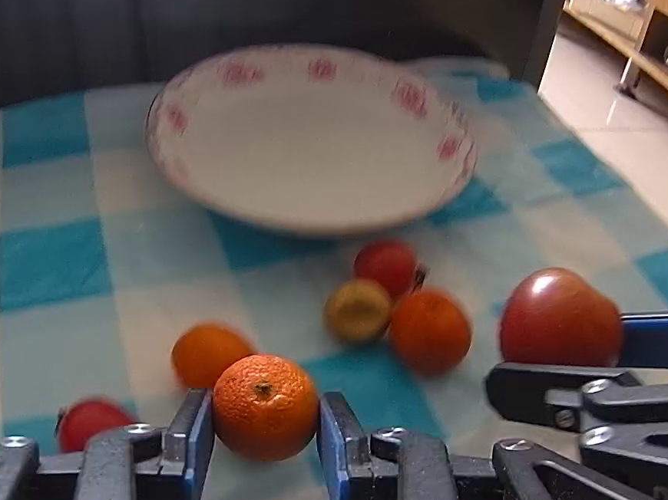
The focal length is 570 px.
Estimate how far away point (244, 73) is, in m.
0.346
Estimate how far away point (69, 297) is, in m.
0.245
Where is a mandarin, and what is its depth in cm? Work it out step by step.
Pixel: (265, 407)
Edges: (265, 353), (265, 462)
Apparent size = 462 − 353 = 109 px
True size ≈ 2.7 cm
Depth = focal length × true size / apparent size = 570 × 2.7 / 109 = 14.1 cm
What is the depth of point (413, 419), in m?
0.211
